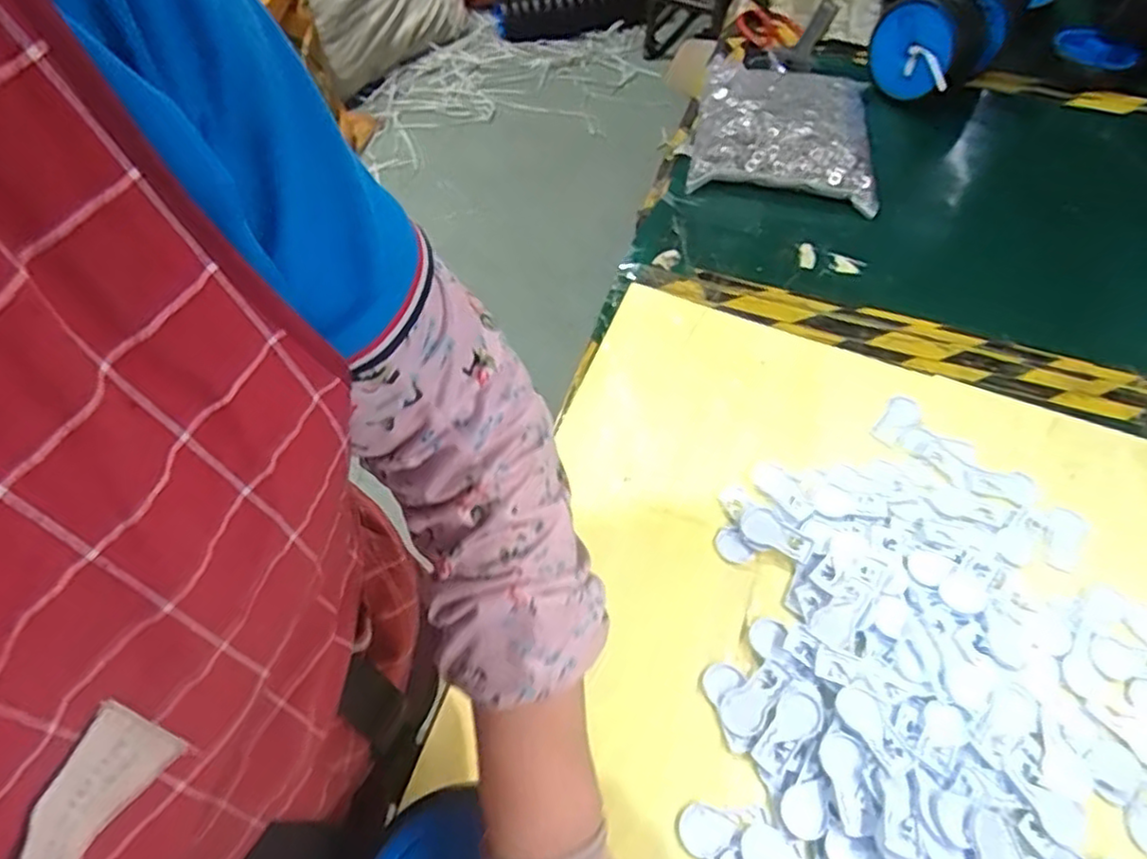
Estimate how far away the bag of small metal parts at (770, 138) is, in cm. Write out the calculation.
Edges: (691, 131), (871, 156)
Actual span ≈ 24.3 cm
Span in the image = √((871 - 691)² + (156 - 131)²) = 182 px
Focal length ≈ 690 px
Distance from the camera = focal length · actual span / span in the image = 690 · 24.3 / 182 = 92.1 cm
